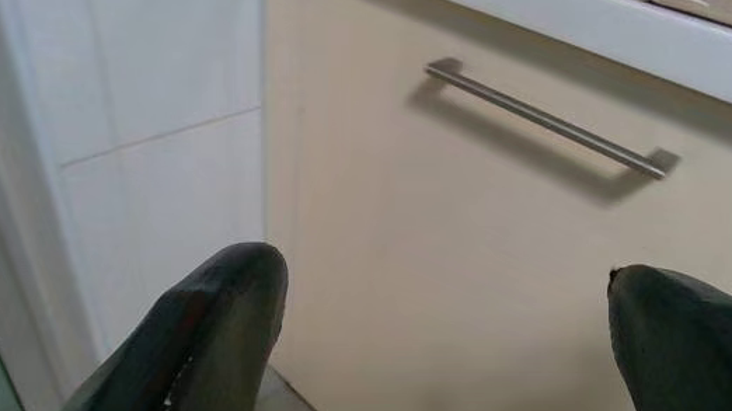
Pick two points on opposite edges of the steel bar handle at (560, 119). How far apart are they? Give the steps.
True span: about 19.5 cm
Opposite edges: (435, 61), (669, 170)
Apparent span = sqrt((669 - 435)^2 + (170 - 61)^2) = 258 px
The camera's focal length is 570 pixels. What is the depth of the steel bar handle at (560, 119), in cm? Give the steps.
Depth = focal length * true span / apparent span = 570 * 19.5 / 258 = 43.1 cm
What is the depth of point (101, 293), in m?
0.657
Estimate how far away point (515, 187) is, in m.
0.463
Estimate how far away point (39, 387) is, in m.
0.763
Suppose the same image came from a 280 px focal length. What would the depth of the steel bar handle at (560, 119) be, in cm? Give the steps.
Depth = focal length * true span / apparent span = 280 * 19.5 / 258 = 21.2 cm
